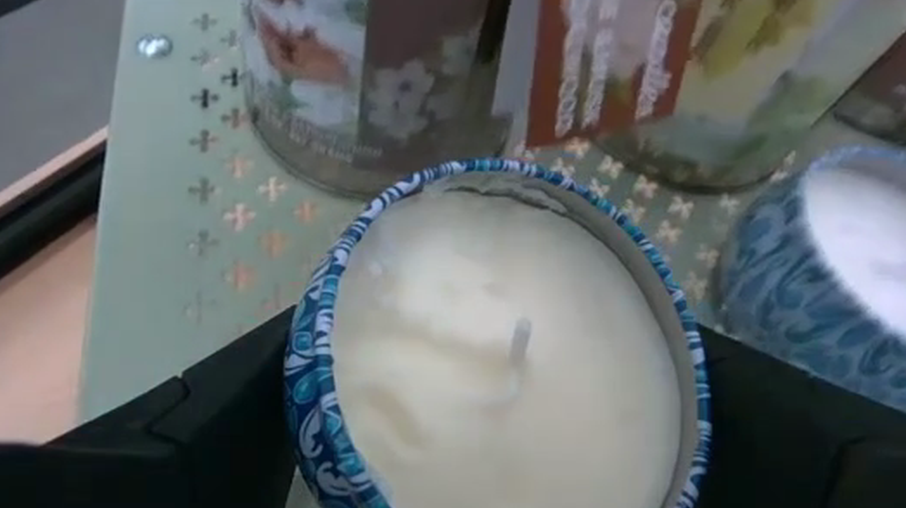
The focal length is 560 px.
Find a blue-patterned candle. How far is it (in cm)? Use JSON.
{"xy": [498, 355], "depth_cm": 8.8}
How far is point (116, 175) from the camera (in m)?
0.141
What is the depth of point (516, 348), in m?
0.089
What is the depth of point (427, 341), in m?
0.087
